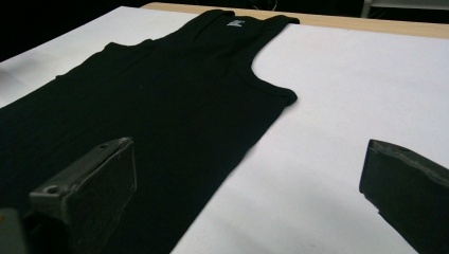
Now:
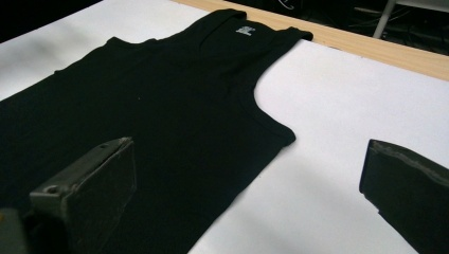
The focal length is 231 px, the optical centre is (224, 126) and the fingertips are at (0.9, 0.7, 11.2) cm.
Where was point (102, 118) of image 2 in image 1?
[105, 107]
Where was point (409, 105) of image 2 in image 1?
[399, 59]
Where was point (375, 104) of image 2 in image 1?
[367, 63]
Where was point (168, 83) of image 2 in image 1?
[168, 71]
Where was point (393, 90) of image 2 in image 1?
[382, 50]
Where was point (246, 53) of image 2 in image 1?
[239, 38]
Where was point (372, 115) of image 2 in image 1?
[365, 72]
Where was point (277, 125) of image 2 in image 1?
[278, 89]
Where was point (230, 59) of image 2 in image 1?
[225, 45]
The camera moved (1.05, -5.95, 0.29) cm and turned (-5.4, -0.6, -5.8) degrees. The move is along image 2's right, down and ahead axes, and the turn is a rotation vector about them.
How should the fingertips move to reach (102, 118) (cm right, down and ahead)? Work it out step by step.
In image 1: (105, 107)
Lens distortion: small
Corrected for the turn = (105, 107) rotated by (5.4, 0.6, 5.8) degrees = (110, 73)
Parallax in y = 73 - 118 = -45 px
Pixels from centre = 73 - 126 = -53 px
Depth = (focal length * move down - pixels from centre * move ahead) / parallax = (231 * (-5.95) - (-53) * 0.29) / (-45) = (-1374.45 - (-15.37)) / (-45) = -1359.08 / (-45) = 30.2 cm
Right of the camera ≈ -16.1 cm
Down from the camera ≈ -1.2 cm
Offset = (right, down, depth) - fingertips = (-16.1, -1.2, 30.2) - (0.9, 0.7, 11.2) = (-17.0, -1.9, 19.0) cm
Would closing now pinch that exact spot? no
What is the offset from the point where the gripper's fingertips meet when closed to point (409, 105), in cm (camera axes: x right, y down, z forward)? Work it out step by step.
In image 1: (399, 59)
Lens distortion: small
Corrected for the turn = (399, 59) rotated by (5.4, 0.6, 5.8) degrees = (415, 53)
Parallax in y = 53 - 105 = -52 px
Pixels from centre = 53 - 126 = -73 px
Depth = (focal length * move down - pixels from centre * move ahead) / parallax = (231 * (-5.95) - (-73) * 0.29) / (-52) = (-1374.45 - (-21.17)) / (-52) = -1353.28 / (-52) = 26.0 cm
Right of the camera ≈ 21.1 cm
Down from the camera ≈ -2.5 cm
Offset = (right, down, depth) - fingertips = (21.1, -2.5, 26.0) - (0.9, 0.7, 11.2) = (20.2, -3.2, 14.8) cm
Would closing now pinch that exact spot? no
